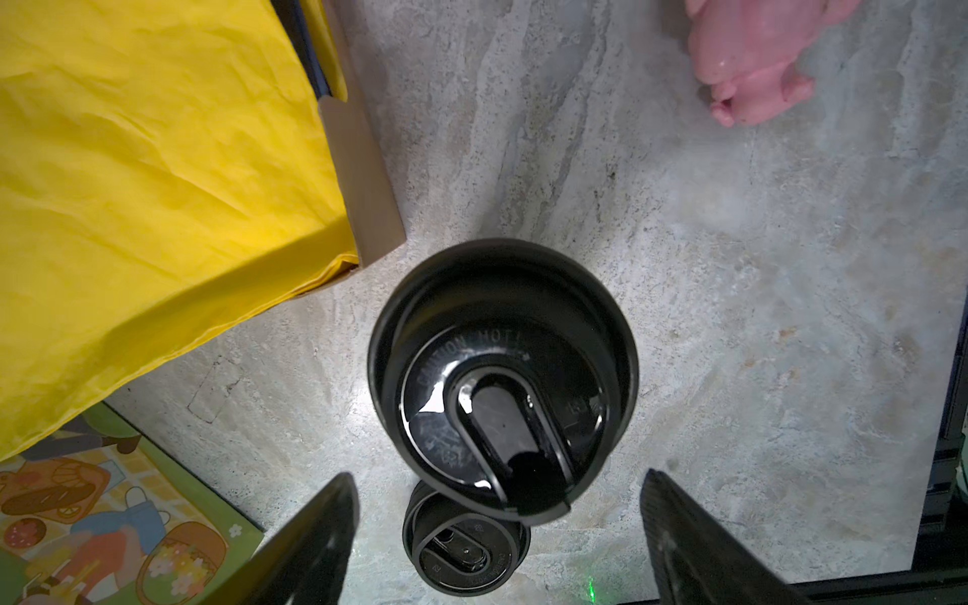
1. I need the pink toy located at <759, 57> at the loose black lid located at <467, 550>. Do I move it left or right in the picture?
left
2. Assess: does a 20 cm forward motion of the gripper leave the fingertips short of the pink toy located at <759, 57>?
no
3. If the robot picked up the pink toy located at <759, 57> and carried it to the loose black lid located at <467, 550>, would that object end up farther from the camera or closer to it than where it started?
farther
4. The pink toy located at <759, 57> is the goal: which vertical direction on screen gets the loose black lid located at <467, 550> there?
up
